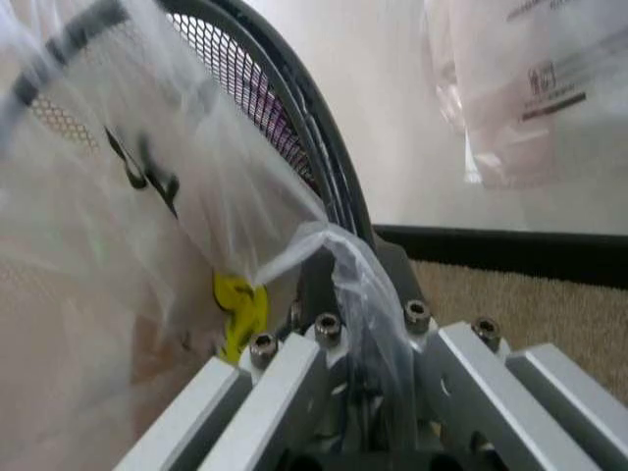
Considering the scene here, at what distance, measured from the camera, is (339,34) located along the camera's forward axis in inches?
16.82

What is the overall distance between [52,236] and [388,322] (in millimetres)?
183

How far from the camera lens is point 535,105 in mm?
223

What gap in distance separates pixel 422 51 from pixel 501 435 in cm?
37.4

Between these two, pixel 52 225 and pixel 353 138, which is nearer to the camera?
pixel 52 225

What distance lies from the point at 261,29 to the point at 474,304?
0.408m

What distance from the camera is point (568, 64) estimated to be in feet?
0.671

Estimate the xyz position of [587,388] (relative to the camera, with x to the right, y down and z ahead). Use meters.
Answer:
(0.057, 0.023, 0.065)

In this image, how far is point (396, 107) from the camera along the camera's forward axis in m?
0.424

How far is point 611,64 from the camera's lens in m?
0.196

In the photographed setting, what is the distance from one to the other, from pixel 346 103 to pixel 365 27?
0.090 metres

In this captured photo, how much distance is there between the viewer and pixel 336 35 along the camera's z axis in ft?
1.416

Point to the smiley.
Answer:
(240, 310)

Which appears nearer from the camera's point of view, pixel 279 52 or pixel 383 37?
pixel 279 52

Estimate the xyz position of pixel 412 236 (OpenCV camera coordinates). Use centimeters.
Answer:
(16.2, -0.4, 51.1)

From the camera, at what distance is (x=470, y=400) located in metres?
0.071

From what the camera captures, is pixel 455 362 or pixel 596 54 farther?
pixel 596 54

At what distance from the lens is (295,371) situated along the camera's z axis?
0.074 meters
